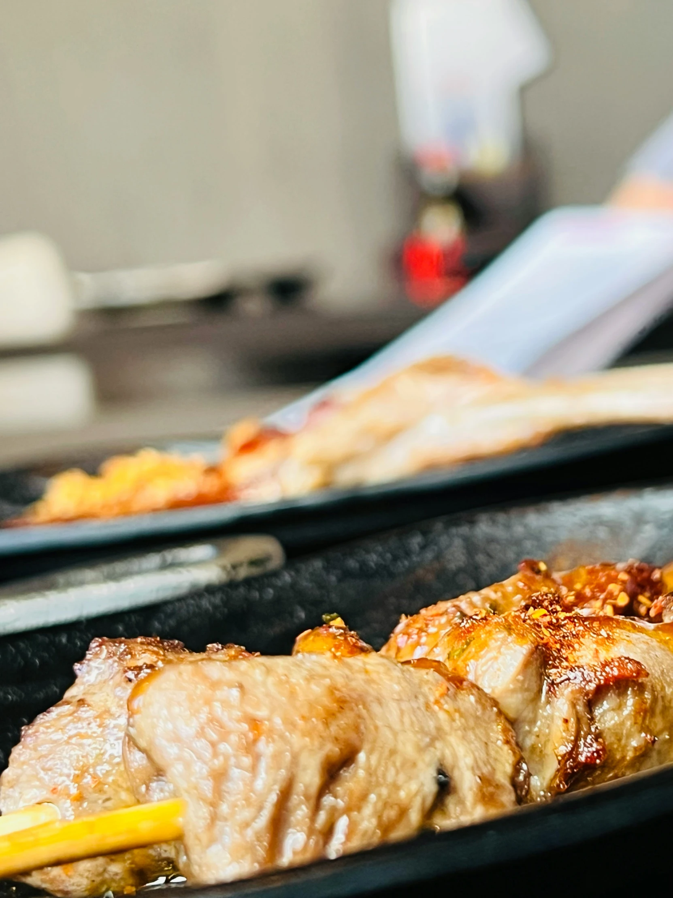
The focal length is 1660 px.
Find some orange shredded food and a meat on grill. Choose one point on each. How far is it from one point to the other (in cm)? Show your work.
Orange shredded food: pixel (129, 488), depth: about 34.9 cm
Meat on grill: pixel (318, 756), depth: about 20.8 cm
Offset in the image plane: about 5.1 cm
Depth offset = 34.9 - 20.8 = 14.1 cm
Distance = sqrt(offset in the image plane^2 + depth offset^2) = sqrt(5.1^2 + 14.1^2) = 15.0 cm
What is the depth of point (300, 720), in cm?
20.8
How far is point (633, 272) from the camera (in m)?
0.410
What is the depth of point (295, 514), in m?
0.299
